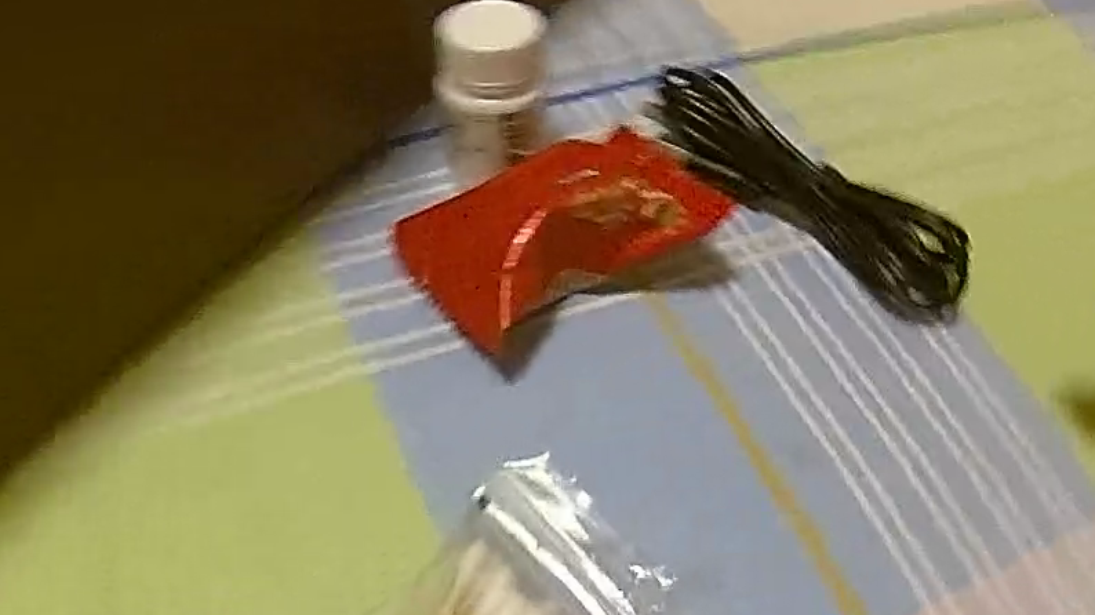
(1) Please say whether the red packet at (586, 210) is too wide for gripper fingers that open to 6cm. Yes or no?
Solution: No.
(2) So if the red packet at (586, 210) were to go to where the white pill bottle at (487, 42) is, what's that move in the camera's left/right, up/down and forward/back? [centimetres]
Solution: Left: 2.1cm / up: 4.4cm / forward: 1.1cm.
